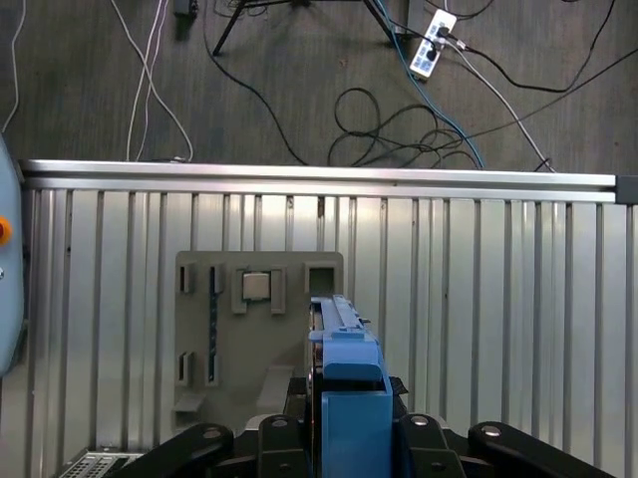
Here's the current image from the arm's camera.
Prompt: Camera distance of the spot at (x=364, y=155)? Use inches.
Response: About 53.6 inches

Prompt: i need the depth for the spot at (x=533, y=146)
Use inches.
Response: About 53.9 inches

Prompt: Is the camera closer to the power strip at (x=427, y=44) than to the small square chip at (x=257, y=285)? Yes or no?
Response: No

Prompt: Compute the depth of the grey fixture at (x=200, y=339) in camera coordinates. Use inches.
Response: About 19.1 inches

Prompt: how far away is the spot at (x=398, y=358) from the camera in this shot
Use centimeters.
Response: About 49.8 centimeters

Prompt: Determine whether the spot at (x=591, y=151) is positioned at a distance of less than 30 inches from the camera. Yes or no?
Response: No

